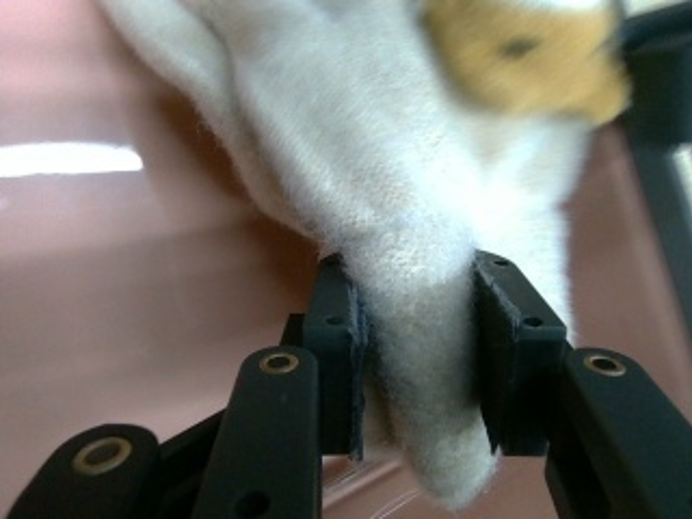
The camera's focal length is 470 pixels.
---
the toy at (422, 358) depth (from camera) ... 3 inches
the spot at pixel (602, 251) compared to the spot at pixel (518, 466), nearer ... the spot at pixel (602, 251)
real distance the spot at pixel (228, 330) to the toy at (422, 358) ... 3 inches
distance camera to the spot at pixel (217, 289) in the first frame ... 6 inches
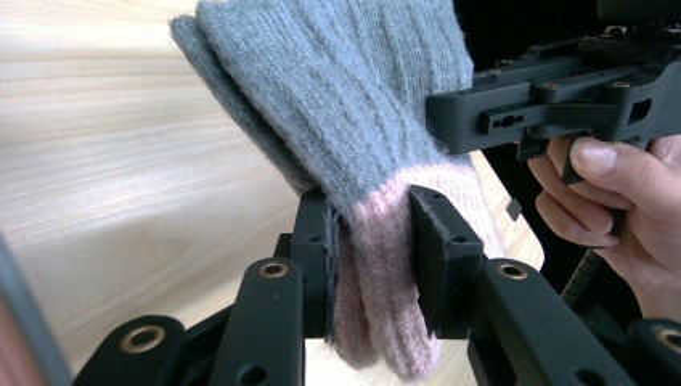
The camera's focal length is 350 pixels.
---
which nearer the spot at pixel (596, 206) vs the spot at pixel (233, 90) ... the spot at pixel (233, 90)
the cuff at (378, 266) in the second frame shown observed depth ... 3 inches
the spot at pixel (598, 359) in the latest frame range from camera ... 2 inches
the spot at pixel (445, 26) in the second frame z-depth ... 5 inches
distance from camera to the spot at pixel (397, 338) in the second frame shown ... 4 inches
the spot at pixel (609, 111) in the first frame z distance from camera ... 4 inches
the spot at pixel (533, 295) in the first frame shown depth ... 3 inches
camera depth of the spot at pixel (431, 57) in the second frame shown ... 5 inches
